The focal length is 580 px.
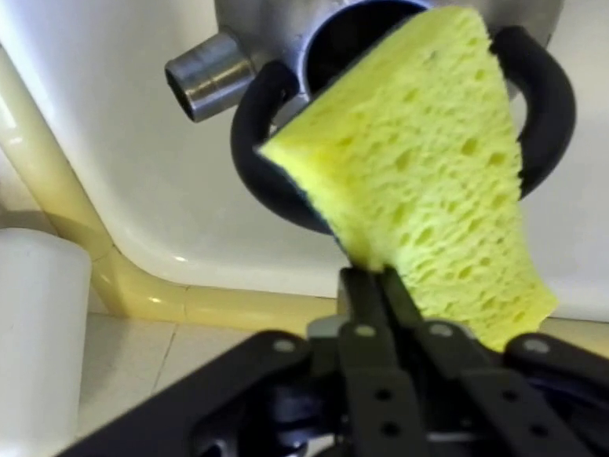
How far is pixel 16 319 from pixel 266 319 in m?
0.157

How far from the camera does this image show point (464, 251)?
172 millimetres

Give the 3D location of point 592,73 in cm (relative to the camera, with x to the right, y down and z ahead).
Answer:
(19.2, -10.4, 40.5)

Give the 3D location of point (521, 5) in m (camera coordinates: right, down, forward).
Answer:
(0.097, -0.100, 0.271)

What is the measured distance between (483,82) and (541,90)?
88 mm

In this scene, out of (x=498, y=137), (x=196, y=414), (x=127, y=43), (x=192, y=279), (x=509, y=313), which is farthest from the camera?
(x=192, y=279)

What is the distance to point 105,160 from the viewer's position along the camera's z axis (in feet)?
1.147

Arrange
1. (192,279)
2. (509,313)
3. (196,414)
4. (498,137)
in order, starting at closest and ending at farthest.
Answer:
(196,414)
(498,137)
(509,313)
(192,279)

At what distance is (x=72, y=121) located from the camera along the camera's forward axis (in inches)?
12.55

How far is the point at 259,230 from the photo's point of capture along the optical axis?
391 mm

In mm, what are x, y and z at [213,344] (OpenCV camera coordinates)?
(-64, 81, 397)

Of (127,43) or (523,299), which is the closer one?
(523,299)

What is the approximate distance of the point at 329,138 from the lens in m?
0.139

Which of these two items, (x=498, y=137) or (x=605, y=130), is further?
(x=605, y=130)

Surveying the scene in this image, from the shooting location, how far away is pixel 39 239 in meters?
0.319

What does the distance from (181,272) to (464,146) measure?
0.268 m

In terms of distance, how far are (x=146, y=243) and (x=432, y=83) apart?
27.5 centimetres

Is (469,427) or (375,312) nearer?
(469,427)

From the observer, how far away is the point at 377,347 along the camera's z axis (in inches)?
4.76

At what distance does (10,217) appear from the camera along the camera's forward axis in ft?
1.143

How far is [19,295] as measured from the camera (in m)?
0.307

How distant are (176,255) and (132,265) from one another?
1.47 inches

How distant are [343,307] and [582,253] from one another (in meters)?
0.248
